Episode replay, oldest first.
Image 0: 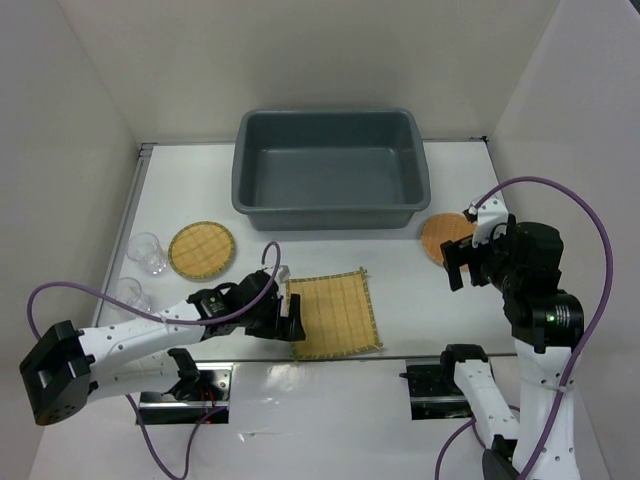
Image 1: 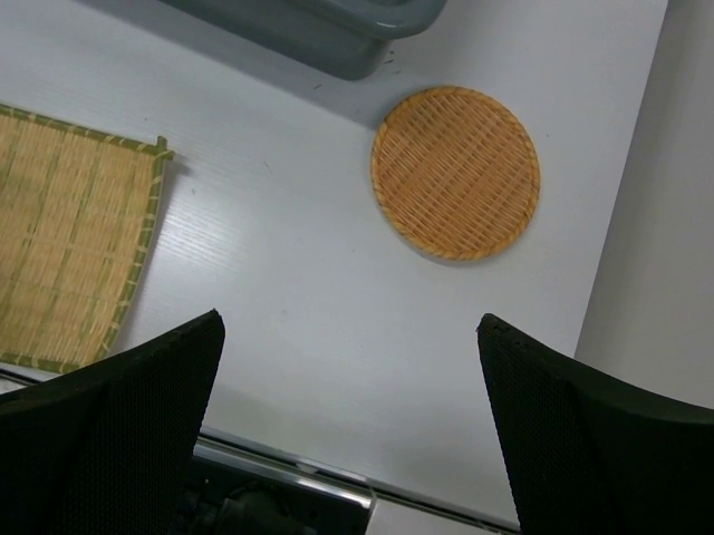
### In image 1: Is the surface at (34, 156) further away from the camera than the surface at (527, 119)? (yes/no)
no

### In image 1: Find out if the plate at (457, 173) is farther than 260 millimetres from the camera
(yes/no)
yes

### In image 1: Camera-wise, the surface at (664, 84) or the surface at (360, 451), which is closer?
the surface at (360, 451)

